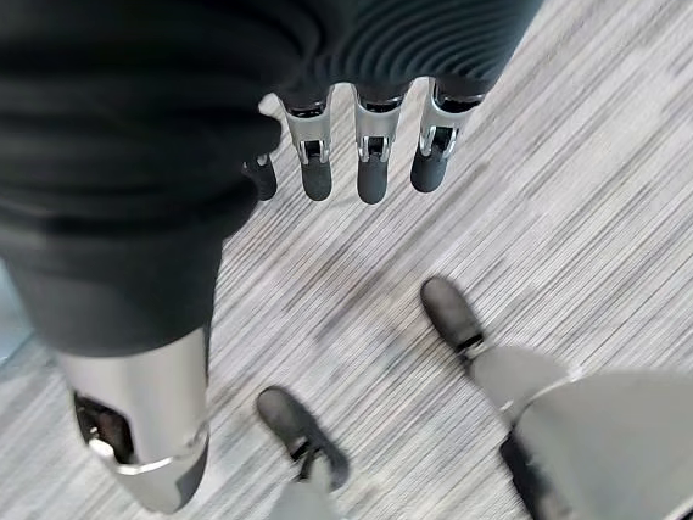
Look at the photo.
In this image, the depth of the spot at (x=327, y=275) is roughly 60 cm.
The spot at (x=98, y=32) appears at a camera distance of 4 cm.
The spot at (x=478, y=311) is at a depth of 59 cm.
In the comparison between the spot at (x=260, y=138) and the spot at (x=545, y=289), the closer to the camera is the spot at (x=260, y=138).
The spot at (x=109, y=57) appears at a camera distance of 4 cm.
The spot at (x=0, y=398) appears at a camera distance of 60 cm.
